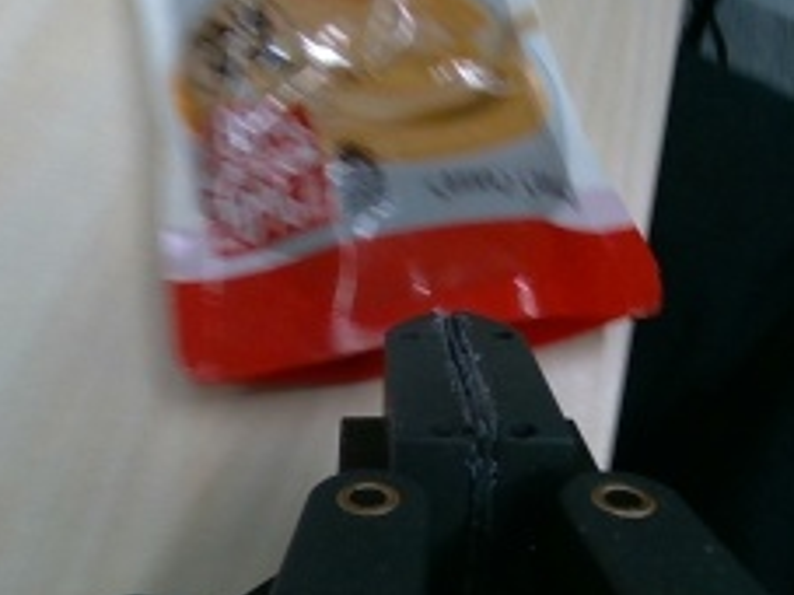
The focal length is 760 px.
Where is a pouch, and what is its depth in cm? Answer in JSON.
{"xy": [376, 120], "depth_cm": 14.3}
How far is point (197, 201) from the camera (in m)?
0.139
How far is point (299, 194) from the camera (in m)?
0.135
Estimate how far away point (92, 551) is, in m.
0.122
